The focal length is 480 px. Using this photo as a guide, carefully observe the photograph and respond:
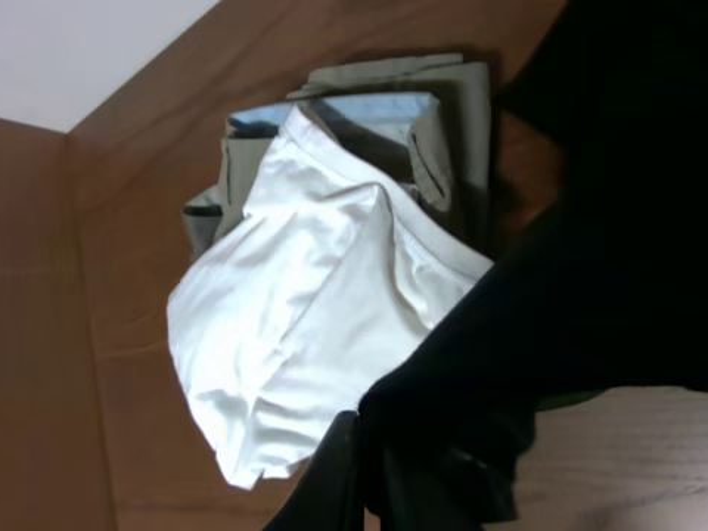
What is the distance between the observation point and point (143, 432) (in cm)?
60.9

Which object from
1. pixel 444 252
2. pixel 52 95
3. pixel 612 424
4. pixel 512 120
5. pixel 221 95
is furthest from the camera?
pixel 52 95

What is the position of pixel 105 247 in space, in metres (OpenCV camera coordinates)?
(-0.338, -0.025, 0.665)

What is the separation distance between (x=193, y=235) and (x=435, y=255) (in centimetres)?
24.7

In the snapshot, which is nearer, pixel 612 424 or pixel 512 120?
pixel 612 424

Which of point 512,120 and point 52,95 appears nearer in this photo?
point 512,120

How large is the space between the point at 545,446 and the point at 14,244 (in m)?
0.681

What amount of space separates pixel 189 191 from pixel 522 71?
388 mm

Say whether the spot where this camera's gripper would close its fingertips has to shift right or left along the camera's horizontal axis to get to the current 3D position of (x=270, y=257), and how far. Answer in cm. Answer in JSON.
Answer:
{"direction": "left", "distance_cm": 6.0}

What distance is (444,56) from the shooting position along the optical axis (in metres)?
0.336

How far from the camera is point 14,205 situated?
2.154 ft

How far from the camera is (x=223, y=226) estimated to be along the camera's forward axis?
15.51 inches

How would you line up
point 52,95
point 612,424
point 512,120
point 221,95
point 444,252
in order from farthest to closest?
point 52,95
point 221,95
point 512,120
point 612,424
point 444,252

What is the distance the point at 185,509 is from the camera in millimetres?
563

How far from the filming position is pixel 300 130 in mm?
324

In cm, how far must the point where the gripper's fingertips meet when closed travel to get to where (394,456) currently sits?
2.5

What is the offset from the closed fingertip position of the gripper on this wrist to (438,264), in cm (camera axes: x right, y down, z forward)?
(4.5, -3.4, 17.4)

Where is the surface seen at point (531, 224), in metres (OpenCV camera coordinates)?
(0.126, -0.029, 0.333)

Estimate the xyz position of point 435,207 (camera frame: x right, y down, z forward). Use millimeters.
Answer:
(49, -35, 285)

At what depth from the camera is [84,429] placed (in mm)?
652

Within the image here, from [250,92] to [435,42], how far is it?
0.701ft

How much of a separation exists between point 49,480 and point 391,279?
1.912 feet

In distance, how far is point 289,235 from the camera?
333mm

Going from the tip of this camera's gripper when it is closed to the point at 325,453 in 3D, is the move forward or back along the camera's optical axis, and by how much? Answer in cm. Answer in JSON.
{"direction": "back", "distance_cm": 2.2}

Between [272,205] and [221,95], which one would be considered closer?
[272,205]

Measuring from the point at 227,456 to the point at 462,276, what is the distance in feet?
0.732

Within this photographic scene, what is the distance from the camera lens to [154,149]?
60.3 centimetres
